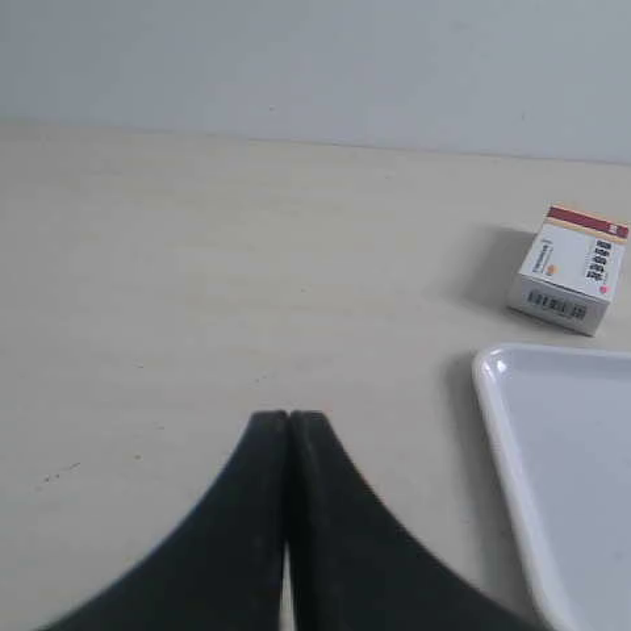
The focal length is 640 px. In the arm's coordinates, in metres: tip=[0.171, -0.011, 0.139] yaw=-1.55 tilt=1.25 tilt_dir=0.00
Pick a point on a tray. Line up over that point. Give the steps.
Tray: pixel (601, 434)
Going straight down, the gripper lands: below the image
Gap right in the image ~ 0.182 m
Gap up in the image ~ 0.156 m
Image right, in the arm's axes = (cos(yaw), sin(yaw)) = (cos(-1.55), sin(-1.55)) = (0.021, -1.000)
Image up, in the arm's axes = (-sin(yaw), cos(yaw)) = (1.000, 0.021)
Move = gap right * image right + gap up * image up = 0.182 * (0.021, -1.000) + 0.156 * (1.000, 0.021) = (0.160, -0.179) m
Goal = tip + move = (0.171, -0.011) + (0.160, -0.179) = (0.331, -0.190) m
Length of the move = sqrt(0.160**2 + (-0.179)**2) = 0.240 m
Lined up to begin with (within 0.02 m)? 0.240 >= 0.02, so no
